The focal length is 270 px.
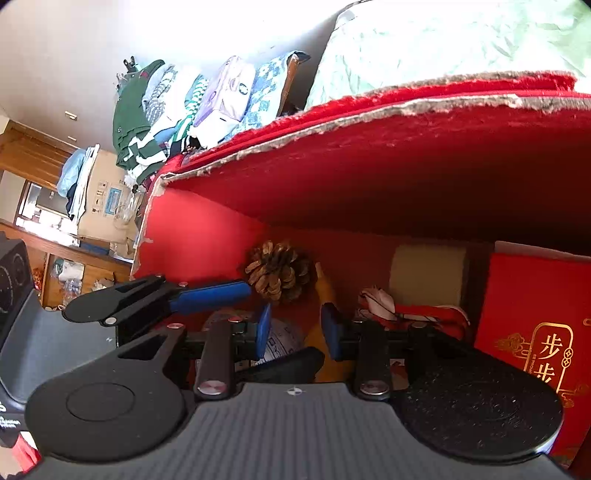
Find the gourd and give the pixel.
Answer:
(316, 343)

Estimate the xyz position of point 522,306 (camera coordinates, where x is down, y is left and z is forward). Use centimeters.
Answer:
(3.1, -10.6, 9.5)

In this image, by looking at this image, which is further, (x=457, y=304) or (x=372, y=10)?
(x=372, y=10)

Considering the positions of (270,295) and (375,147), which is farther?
(270,295)

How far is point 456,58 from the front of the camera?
0.195 m

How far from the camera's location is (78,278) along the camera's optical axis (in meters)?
1.686

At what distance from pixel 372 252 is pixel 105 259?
240.7 centimetres

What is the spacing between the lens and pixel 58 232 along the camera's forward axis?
7.747 ft

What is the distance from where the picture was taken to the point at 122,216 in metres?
0.966

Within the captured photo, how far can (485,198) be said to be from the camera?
0.097 metres

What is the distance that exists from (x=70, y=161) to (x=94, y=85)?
0.356 metres

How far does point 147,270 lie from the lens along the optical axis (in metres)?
0.198

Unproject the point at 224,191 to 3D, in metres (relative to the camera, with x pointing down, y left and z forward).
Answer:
(-0.036, 0.052, 0.194)

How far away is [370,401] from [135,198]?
1.024 metres

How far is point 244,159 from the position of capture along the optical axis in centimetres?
12.6

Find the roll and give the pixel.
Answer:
[282,339]

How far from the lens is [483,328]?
10.6 centimetres

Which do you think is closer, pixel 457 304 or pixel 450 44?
pixel 457 304

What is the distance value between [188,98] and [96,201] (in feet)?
2.199
